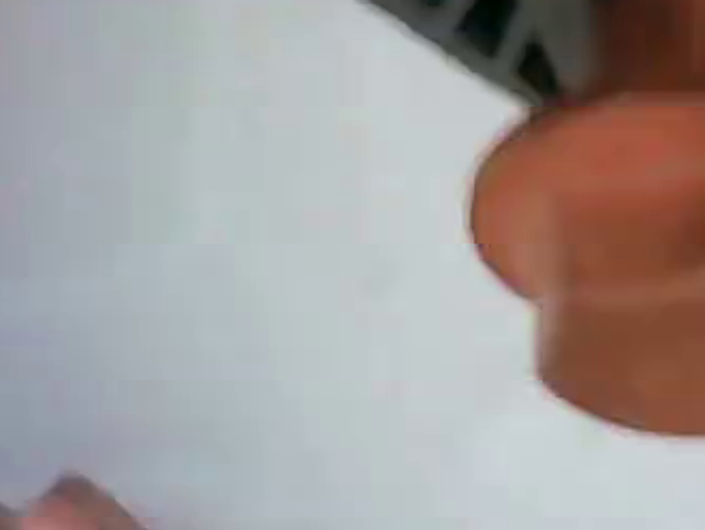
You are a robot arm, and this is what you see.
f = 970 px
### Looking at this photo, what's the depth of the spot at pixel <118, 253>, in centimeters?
21.5 cm

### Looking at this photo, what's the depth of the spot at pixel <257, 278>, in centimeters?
21.4 cm

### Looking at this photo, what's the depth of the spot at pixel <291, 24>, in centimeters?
20.2 cm

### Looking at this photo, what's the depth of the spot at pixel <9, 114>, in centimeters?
21.1 cm

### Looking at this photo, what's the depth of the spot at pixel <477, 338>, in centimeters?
21.3 cm

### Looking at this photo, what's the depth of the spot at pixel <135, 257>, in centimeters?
21.5 cm

